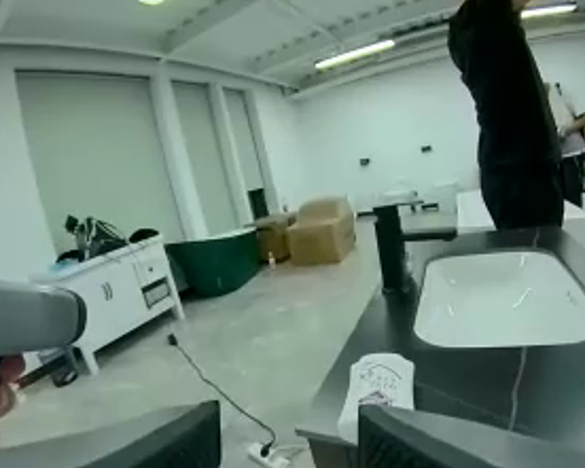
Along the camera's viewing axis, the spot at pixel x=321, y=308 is 2.573 meters out.
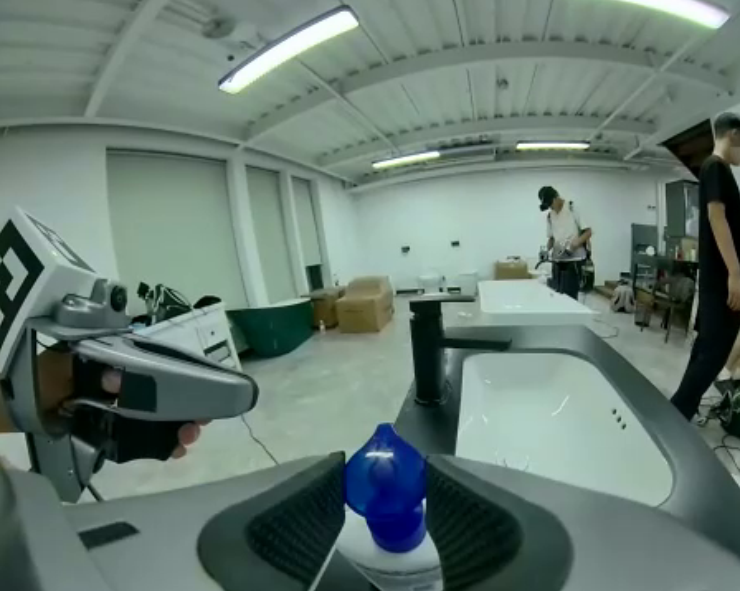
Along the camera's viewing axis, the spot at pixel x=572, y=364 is 0.465 meters out.
